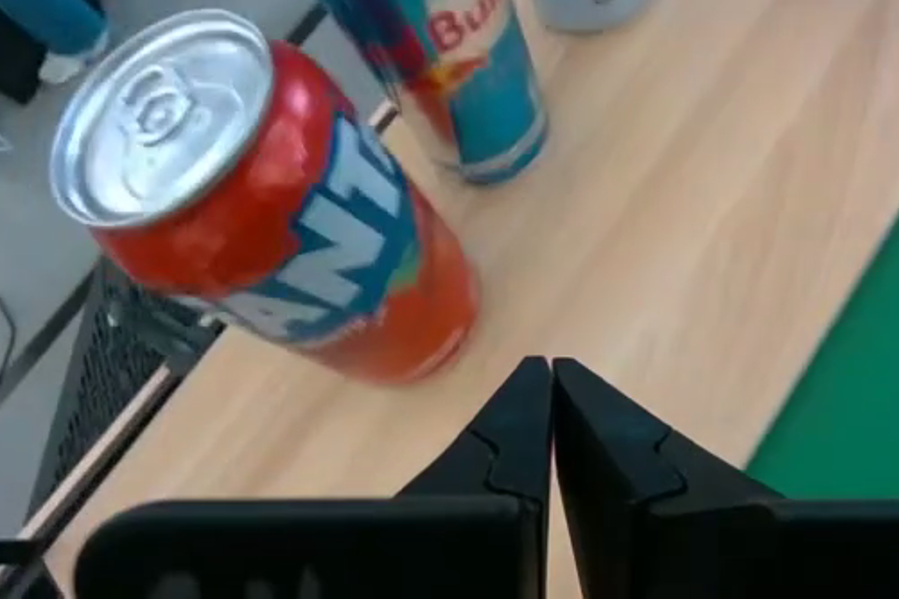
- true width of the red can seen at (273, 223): 5.9 cm
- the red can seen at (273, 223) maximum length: 12.8 cm
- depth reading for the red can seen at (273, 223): 12.6 cm
